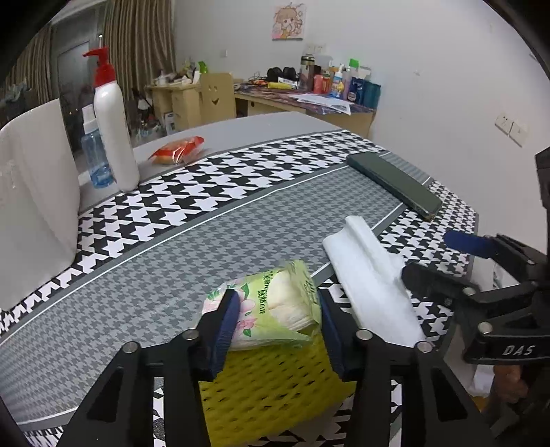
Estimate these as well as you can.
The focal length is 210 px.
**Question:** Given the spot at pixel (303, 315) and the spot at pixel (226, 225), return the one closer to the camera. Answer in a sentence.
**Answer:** Weighing the spot at pixel (303, 315) against the spot at pixel (226, 225) for camera distance, the nearer is the spot at pixel (303, 315).

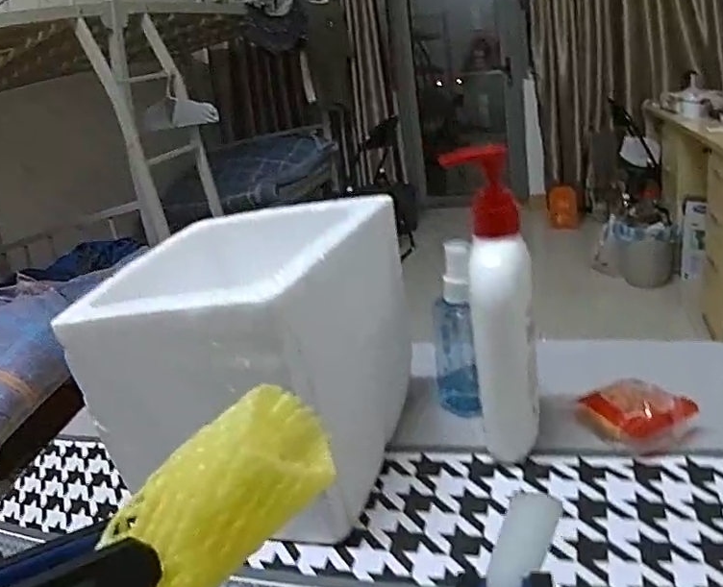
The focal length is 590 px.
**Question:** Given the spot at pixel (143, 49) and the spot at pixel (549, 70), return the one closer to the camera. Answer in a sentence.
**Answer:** Weighing the spot at pixel (143, 49) against the spot at pixel (549, 70) for camera distance, the nearer is the spot at pixel (143, 49).

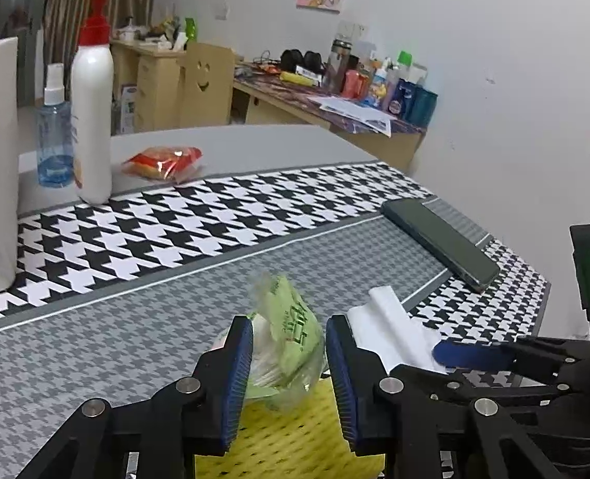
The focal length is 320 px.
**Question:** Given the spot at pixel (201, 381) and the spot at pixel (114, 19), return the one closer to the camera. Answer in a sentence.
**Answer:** Weighing the spot at pixel (201, 381) against the spot at pixel (114, 19) for camera distance, the nearer is the spot at pixel (201, 381).

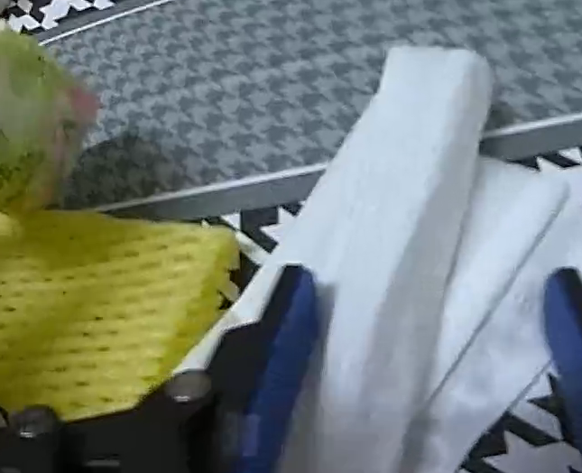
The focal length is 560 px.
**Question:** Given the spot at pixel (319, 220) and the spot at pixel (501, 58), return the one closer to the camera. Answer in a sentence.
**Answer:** Weighing the spot at pixel (319, 220) against the spot at pixel (501, 58) for camera distance, the nearer is the spot at pixel (319, 220).

